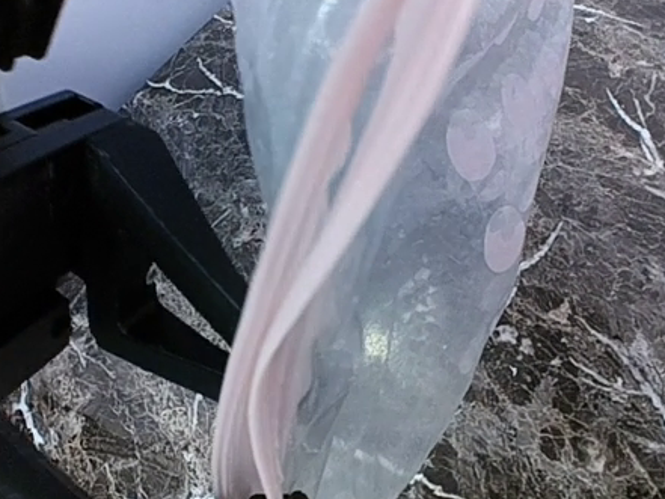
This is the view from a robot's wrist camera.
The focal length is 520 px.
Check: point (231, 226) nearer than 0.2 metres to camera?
No.
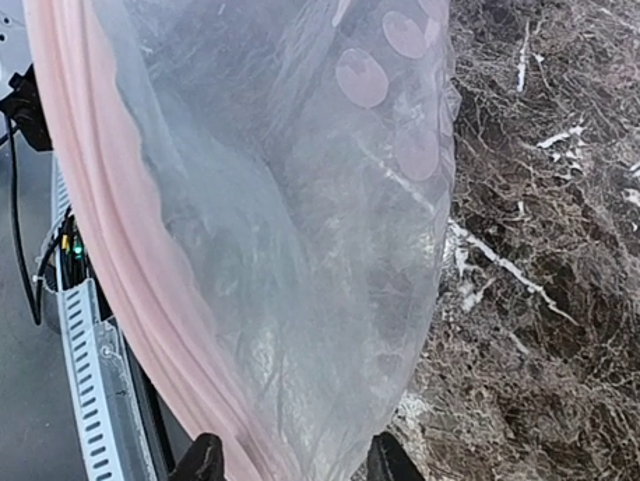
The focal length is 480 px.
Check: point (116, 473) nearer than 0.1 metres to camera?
No.
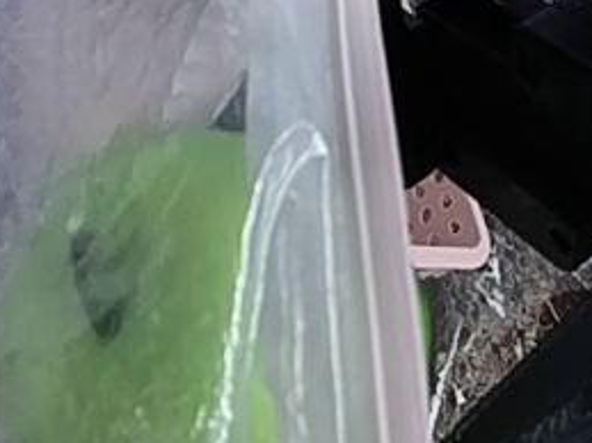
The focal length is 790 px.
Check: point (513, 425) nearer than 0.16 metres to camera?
Yes.
